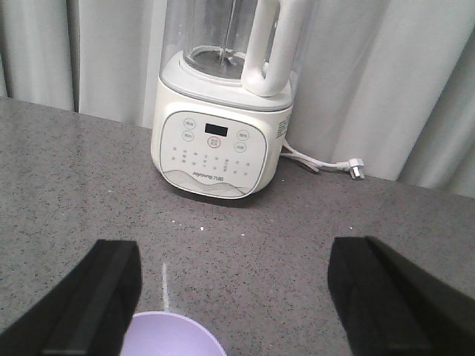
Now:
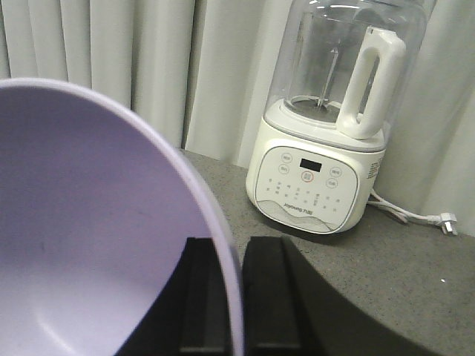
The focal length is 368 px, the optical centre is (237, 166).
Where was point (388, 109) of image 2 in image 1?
[293, 62]
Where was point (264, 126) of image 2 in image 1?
[162, 88]
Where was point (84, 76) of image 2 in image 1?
out of view
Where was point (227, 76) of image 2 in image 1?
[116, 24]
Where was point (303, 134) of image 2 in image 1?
[205, 96]
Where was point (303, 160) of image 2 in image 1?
[207, 125]
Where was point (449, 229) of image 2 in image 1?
[357, 174]
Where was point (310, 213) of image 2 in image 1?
[221, 179]
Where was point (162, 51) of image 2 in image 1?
out of view
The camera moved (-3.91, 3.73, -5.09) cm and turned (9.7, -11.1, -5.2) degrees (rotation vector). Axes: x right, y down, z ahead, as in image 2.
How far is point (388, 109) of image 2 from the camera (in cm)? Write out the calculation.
Match in image 1: (293, 62)
Lens distortion: small
Corrected for the turn = (293, 62) rotated by (-9.7, 11.1, 5.2) degrees = (373, 132)
Shift in y = 132 − 109 = 23 px
Pixels from centre = 132 − 166 = -34 px
Depth = (focal length × move down − pixels from centre × move ahead) / shift = (368 × 3.73 − (-34) × (-5.09)) / 23 = (1372.64 − 173.06) / 23 = 1199.58 / 23 = 52.2 cm
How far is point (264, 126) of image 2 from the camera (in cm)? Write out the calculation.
Match in image 1: (162, 88)
Lens distortion: small
Corrected for the turn = (162, 88) rotated by (-9.7, 11.1, 5.2) degrees = (239, 149)
Shift in x = 239 − 264 = -25 px
Pixels from centre = 239 − 237 = 2 px
Depth = (focal length × move right − pixels from centre × move ahead) / shift = (368 × (-3.91) − 2 × (-5.09)) / (-25) = (-1438.88 − (-10.18)) / (-25) = -1428.7 / (-25) = 57.1 cm
